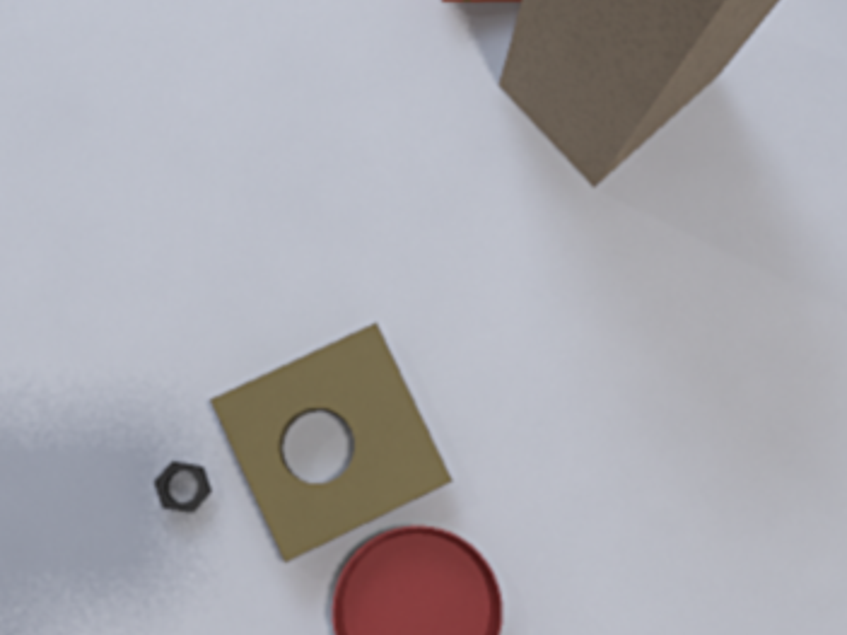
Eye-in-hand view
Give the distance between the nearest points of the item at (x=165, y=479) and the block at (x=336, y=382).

1.5 centimetres

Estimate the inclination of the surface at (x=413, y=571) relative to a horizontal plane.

0°

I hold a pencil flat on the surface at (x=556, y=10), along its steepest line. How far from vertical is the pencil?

0°

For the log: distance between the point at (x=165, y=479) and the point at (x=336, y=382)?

7.8 centimetres

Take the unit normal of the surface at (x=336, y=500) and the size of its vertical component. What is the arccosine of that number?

0°

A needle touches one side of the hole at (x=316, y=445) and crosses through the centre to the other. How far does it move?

3.0 centimetres

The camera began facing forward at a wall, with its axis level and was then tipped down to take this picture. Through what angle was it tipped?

80°

